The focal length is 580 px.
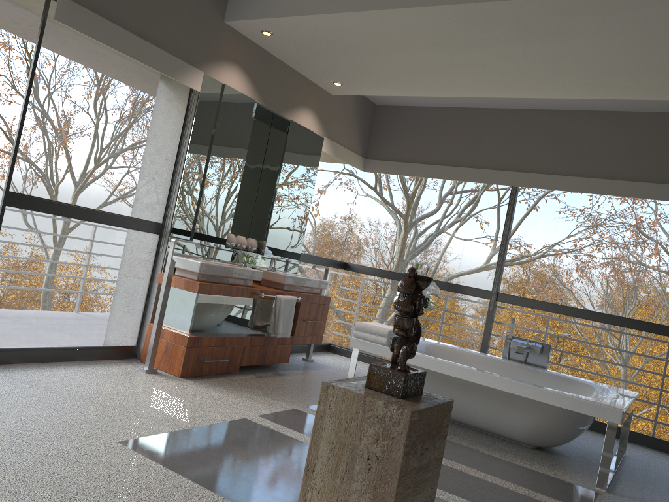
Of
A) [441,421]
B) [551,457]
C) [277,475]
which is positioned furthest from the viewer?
[551,457]

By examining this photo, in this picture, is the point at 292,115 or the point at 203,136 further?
the point at 292,115

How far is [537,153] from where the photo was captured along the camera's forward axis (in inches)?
231

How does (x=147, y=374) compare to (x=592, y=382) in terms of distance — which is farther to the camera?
(x=592, y=382)

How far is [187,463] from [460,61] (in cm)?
349

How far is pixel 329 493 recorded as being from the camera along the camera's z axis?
162cm

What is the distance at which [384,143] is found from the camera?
22.4 ft

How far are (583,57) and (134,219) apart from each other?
135 inches

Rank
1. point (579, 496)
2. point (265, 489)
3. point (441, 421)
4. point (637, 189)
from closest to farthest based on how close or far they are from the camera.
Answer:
point (441, 421)
point (265, 489)
point (579, 496)
point (637, 189)

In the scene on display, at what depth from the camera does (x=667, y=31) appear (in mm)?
3445

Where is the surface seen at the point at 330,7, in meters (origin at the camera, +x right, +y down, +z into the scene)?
(-0.03, -1.70, 4.15)

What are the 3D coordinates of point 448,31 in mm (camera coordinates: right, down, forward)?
(797, -1491, 4048)

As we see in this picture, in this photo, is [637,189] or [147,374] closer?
[147,374]

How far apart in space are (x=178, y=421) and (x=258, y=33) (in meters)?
3.16

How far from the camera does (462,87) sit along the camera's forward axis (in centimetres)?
510

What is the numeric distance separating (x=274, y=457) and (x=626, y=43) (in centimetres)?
330

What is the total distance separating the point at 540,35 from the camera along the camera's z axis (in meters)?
3.83

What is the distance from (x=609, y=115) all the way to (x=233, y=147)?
3584 millimetres

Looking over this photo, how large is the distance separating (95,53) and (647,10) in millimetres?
7712

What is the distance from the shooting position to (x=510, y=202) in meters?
5.96

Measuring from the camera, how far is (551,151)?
581 cm

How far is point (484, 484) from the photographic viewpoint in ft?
10.6

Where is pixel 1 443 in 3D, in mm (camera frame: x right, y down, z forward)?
(-1430, 851, 2489)
